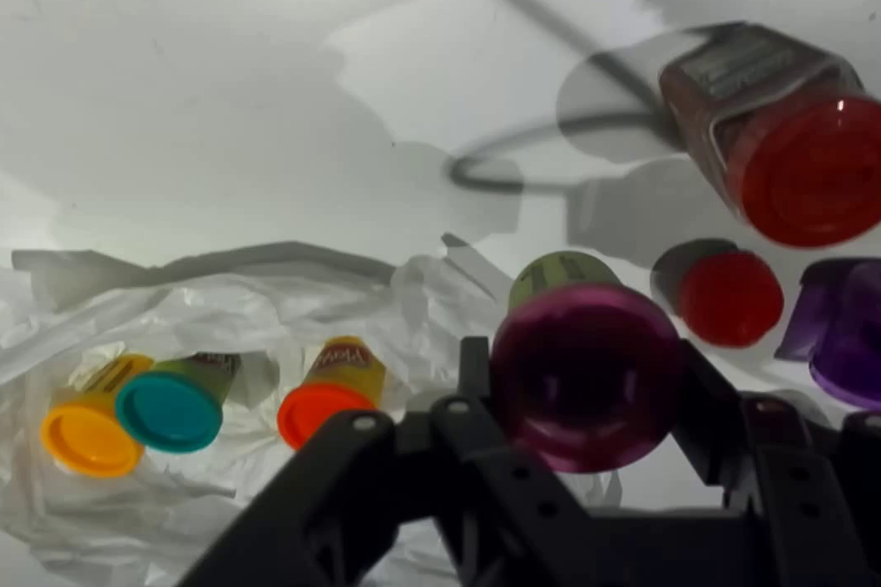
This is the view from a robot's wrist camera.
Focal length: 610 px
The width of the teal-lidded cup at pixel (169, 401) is 4 cm.
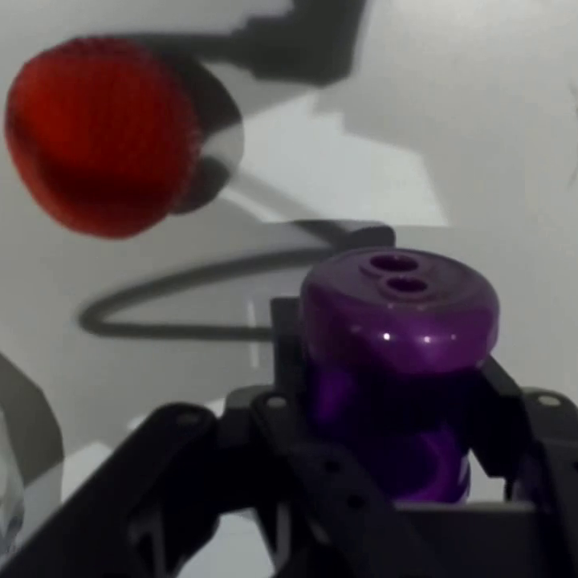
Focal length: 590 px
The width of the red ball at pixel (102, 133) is 4 cm.
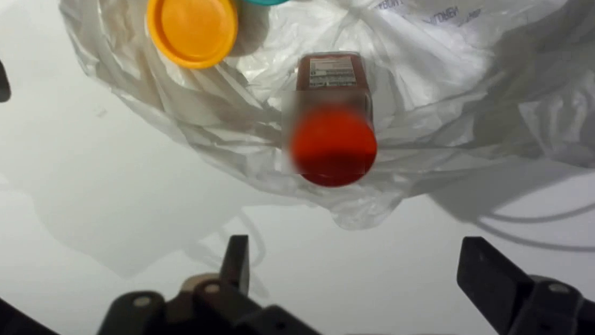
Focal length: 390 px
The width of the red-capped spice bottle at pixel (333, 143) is 4 cm.
